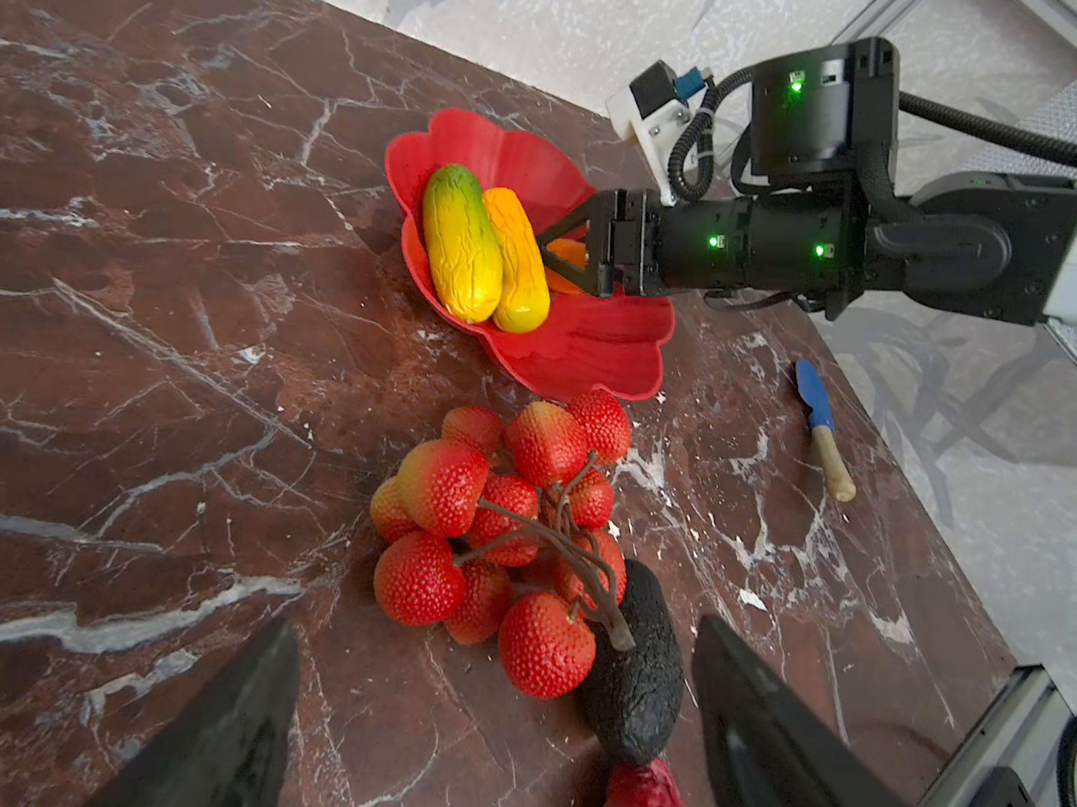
Wiping the photo from its left edge toward its right edge, which gets reached sooner, the avocado or the red-yellow strawberry-like fruit @ x=417, y=578?
Answer:
the red-yellow strawberry-like fruit
In the camera image, which one lacks the other on its left side: the red-yellow strawberry-like fruit @ x=417, y=578 or the avocado?
Answer:
the red-yellow strawberry-like fruit
